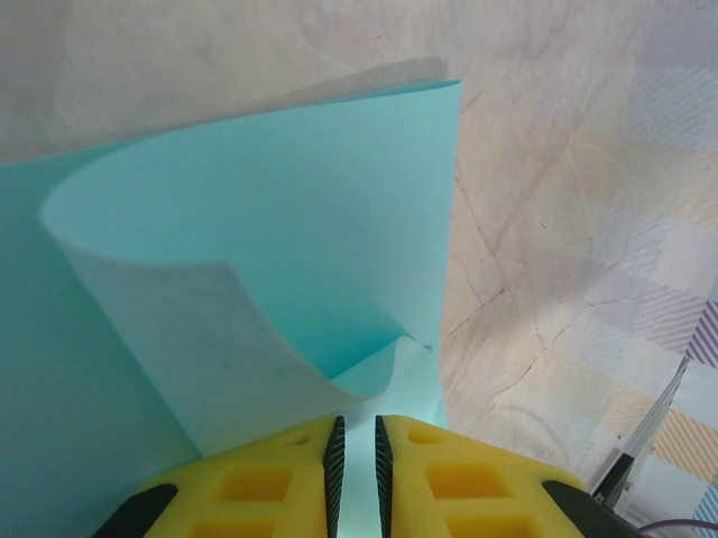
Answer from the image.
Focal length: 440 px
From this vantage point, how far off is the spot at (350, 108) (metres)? 0.067 m
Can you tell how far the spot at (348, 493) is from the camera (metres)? 0.103 m
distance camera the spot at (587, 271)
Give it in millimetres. 170 mm
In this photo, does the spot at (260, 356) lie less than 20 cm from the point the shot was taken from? yes
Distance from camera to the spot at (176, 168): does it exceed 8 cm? no
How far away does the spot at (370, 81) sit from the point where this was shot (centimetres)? 6.8 cm
